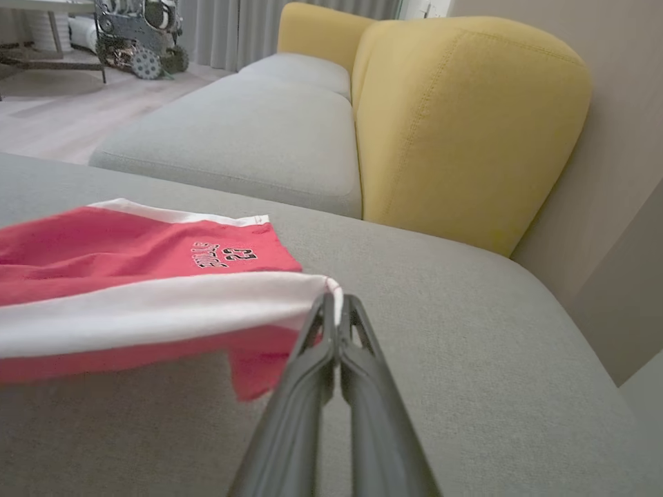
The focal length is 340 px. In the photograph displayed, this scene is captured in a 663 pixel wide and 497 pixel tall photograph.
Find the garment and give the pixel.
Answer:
(99, 296)

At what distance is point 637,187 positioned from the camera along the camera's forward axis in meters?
0.466

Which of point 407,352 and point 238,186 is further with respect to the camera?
point 238,186

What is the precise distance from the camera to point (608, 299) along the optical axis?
53.5 centimetres

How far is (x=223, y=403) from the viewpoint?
0.806 feet

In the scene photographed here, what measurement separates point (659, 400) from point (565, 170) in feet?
1.465

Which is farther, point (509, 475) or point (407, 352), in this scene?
point (407, 352)

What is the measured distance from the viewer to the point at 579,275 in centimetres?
53.6

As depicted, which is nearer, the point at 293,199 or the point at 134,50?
the point at 293,199

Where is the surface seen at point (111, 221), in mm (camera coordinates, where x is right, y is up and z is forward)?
(-217, 26, 338)

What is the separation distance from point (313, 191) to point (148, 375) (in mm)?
508

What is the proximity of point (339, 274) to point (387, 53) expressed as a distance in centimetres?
81.2

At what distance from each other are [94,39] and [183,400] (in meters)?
3.595

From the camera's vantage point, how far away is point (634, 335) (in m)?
0.572

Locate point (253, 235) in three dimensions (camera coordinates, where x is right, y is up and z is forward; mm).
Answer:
(-91, 14, 403)

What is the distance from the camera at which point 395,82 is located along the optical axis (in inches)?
28.56

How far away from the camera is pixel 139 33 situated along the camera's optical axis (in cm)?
263.4

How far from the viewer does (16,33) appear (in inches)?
102.76
